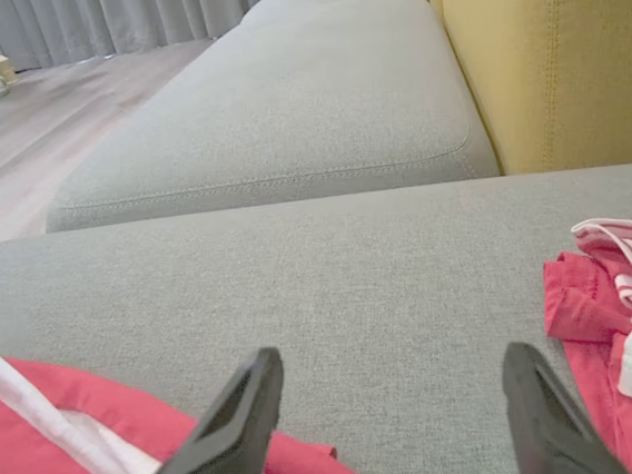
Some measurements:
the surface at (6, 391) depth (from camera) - 257 millimeters
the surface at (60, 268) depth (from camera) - 443 millimeters
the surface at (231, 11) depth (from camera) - 3752 millimeters
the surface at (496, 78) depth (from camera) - 658 millimeters
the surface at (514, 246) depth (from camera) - 332 millimeters
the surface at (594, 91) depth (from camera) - 505 millimeters
